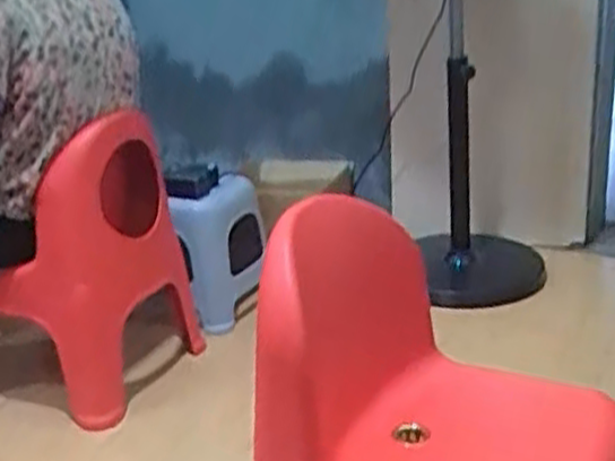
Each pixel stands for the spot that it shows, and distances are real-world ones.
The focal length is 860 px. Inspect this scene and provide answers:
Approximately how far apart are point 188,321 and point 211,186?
0.340 m

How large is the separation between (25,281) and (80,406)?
258 millimetres

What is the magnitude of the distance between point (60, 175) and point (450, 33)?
45.28 inches

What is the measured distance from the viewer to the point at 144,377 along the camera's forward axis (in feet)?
6.285

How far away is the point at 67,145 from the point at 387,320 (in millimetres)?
710

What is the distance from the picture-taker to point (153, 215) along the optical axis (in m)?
1.760

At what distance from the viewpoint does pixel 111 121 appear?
1.649m

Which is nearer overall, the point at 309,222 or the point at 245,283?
the point at 309,222

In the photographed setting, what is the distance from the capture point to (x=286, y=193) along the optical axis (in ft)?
7.641

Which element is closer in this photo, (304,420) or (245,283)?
(304,420)

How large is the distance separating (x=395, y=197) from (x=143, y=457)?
4.885 feet

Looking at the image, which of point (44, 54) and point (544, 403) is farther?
point (44, 54)

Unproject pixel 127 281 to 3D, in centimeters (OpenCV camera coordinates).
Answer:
(-35.5, 10.1, 170.4)

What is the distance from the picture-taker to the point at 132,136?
1.696 metres

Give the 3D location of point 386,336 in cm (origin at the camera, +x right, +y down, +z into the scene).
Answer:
(10.8, 14.5, 118.4)

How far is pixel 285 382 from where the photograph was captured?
0.935m

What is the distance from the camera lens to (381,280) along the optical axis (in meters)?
1.196

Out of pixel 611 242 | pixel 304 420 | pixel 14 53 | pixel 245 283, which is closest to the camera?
pixel 304 420

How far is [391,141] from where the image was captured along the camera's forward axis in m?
2.799

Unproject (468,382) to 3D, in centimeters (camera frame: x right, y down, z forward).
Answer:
(19.5, 18.4, 104.5)

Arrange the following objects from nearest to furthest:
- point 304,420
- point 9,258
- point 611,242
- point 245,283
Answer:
point 304,420
point 9,258
point 245,283
point 611,242

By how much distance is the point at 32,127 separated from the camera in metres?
1.519

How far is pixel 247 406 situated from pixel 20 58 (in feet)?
2.841
